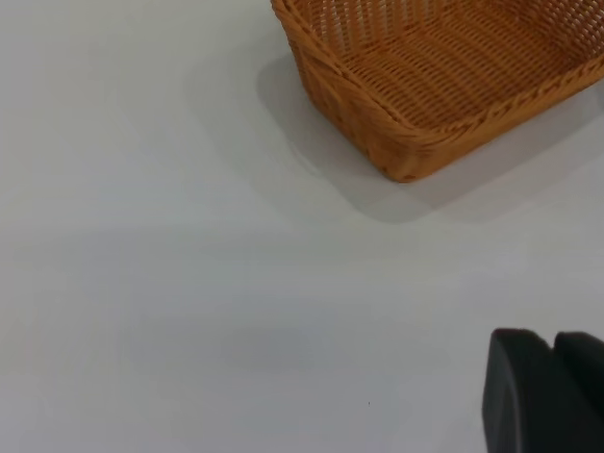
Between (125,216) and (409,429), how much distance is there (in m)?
0.25

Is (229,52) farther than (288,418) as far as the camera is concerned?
Yes

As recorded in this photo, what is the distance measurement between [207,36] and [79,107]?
0.447ft

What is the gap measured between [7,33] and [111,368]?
344 millimetres

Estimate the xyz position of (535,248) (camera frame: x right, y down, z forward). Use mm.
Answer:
(174, 16, 476)

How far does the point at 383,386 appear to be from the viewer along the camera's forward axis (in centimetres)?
41.2

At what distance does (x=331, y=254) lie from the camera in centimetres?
46.6

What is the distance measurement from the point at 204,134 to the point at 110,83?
100 mm

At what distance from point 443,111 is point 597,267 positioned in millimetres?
175

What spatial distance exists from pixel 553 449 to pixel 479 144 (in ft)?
1.37

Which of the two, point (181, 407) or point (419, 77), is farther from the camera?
point (419, 77)

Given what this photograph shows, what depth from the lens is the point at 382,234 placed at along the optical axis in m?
0.48

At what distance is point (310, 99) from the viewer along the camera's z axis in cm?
53.4

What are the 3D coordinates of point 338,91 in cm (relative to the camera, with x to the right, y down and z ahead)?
(2.6, -9.6, 45.1)

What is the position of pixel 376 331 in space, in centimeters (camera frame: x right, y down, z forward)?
(5.1, 7.2, 43.3)

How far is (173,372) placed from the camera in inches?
16.21

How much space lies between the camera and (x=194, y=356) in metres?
0.42

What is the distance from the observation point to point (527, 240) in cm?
48.0

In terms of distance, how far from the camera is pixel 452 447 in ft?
1.29

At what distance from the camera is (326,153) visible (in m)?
0.52
